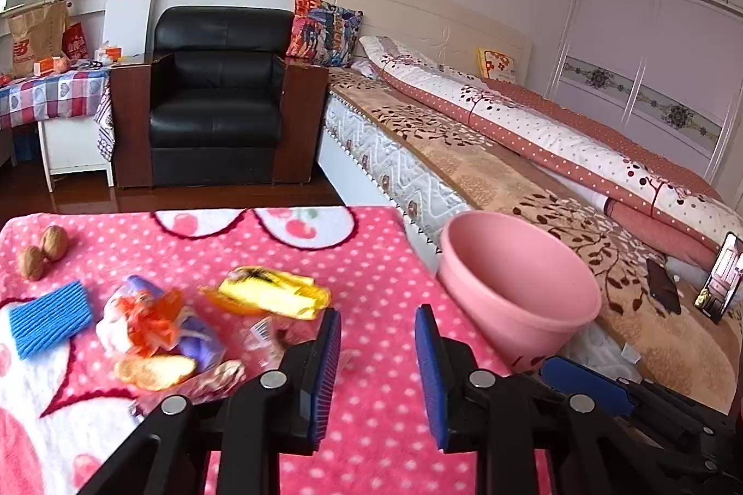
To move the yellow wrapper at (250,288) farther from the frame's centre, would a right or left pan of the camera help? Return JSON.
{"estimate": "right"}
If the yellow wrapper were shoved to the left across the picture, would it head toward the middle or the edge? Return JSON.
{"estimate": "the edge"}
